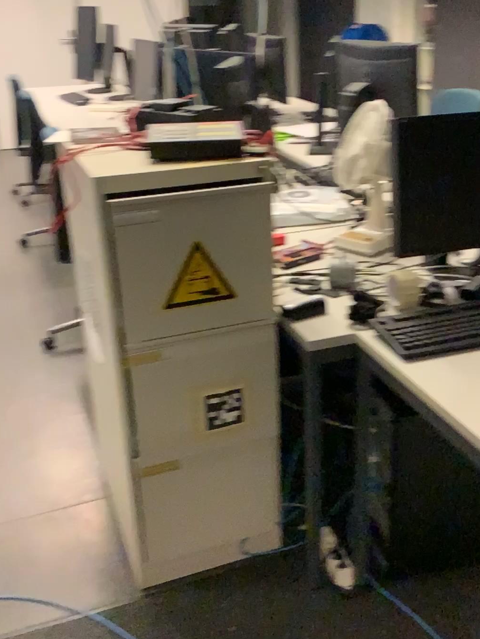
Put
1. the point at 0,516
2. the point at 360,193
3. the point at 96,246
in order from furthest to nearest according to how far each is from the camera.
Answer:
the point at 0,516 > the point at 360,193 > the point at 96,246

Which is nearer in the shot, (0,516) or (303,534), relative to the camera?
(303,534)

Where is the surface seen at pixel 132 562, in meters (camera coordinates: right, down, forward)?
(-0.29, 0.64, 2.03)

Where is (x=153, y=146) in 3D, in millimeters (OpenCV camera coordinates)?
(-197, -395, 1729)

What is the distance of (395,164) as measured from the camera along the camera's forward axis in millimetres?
1862

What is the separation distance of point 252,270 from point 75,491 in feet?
3.63

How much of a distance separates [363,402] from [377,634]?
1.85 ft

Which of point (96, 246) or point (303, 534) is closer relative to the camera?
point (96, 246)

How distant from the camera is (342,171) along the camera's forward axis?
219cm

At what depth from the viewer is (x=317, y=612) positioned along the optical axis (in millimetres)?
1925

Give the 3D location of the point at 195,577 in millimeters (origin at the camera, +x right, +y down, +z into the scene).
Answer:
(-118, 696, 2061)

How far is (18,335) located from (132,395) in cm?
198

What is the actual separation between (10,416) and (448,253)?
1.75 meters

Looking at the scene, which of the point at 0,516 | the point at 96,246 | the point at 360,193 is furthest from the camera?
the point at 0,516

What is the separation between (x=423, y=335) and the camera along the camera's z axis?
5.43ft

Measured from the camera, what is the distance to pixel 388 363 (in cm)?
158

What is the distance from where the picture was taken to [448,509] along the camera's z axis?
6.57 ft

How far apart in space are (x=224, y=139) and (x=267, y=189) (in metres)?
0.15

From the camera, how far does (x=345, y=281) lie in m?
2.02

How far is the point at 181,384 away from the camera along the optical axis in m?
1.80

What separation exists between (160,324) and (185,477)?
1.48 ft

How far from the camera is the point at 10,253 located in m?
4.75
